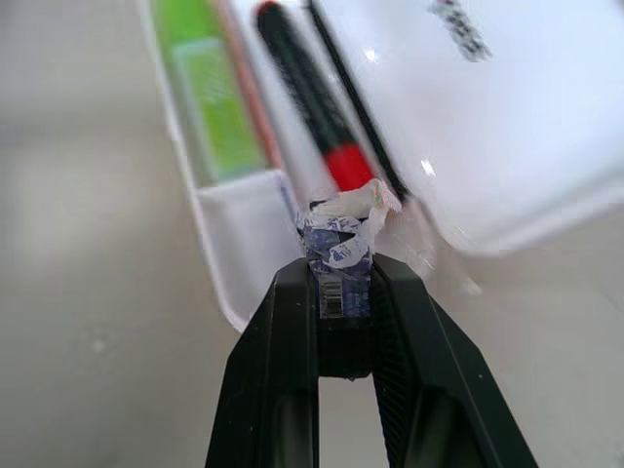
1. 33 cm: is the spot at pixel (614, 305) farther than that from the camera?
no
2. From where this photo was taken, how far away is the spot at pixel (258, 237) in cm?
17.0 cm
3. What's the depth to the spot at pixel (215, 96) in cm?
17.9 cm
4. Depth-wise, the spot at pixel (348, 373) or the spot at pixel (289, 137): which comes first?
the spot at pixel (348, 373)
